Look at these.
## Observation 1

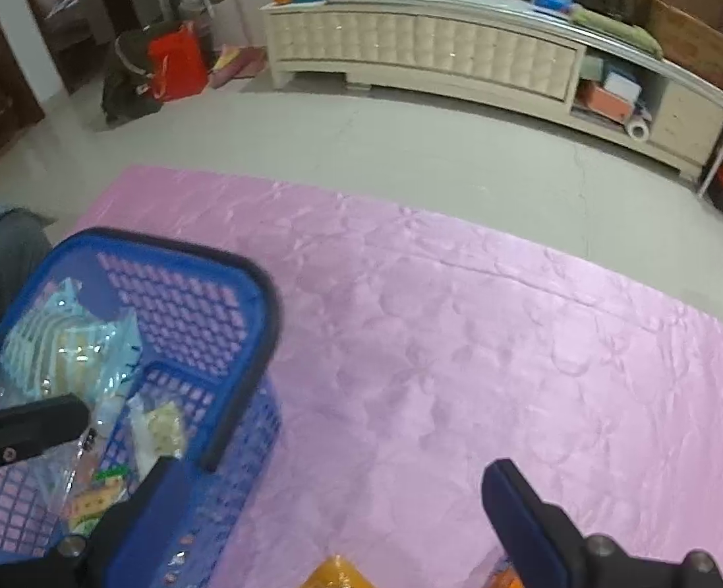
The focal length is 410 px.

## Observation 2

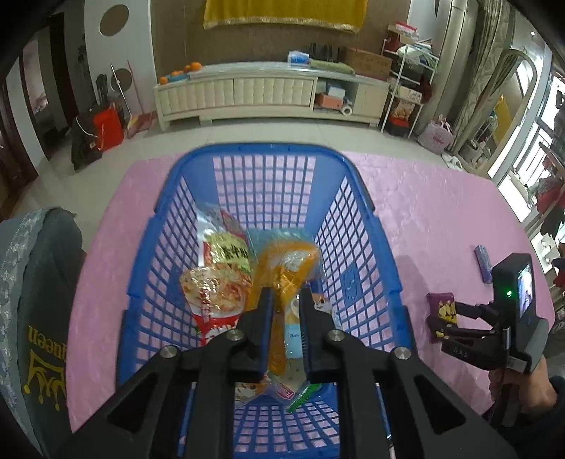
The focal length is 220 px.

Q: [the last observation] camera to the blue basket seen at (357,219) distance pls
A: The distance between the lens and the blue basket seen at (357,219) is 19.4 cm.
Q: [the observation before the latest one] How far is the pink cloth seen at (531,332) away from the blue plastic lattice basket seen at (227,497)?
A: The real-world distance between the pink cloth seen at (531,332) and the blue plastic lattice basket seen at (227,497) is approximately 23.8 cm.
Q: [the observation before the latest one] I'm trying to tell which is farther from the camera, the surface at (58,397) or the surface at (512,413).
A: Comparing how far the surface at (58,397) and the surface at (512,413) are from the camera, the farther is the surface at (512,413).
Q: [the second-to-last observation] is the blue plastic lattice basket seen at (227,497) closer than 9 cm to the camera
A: No.
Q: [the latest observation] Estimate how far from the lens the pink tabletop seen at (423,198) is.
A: The pink tabletop seen at (423,198) lies at roughly 38.4 cm from the camera.
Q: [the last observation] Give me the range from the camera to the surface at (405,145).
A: Relative to the camera, the surface at (405,145) sits at a depth of 140.3 cm.
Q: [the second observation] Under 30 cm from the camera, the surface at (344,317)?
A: Yes.
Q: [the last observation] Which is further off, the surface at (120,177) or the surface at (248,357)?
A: Of the surface at (120,177) and the surface at (248,357), the more remote from the camera is the surface at (120,177).
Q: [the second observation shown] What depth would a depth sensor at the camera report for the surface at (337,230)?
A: The depth of the surface at (337,230) is 22.6 cm.
